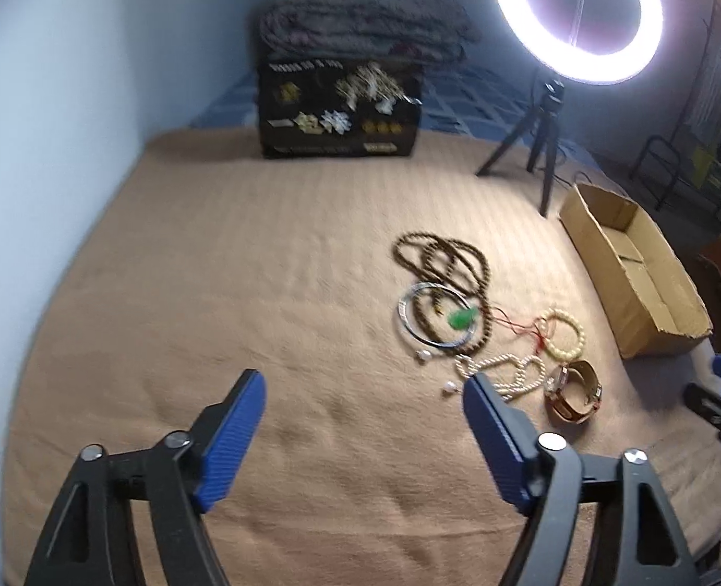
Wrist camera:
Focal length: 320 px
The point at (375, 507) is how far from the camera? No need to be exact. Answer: around 19cm
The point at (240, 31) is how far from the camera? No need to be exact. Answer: around 69cm
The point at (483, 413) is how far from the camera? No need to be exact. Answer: around 9cm
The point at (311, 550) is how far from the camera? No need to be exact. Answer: around 16cm
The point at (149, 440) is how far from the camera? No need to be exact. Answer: around 19cm
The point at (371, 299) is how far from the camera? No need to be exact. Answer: around 29cm
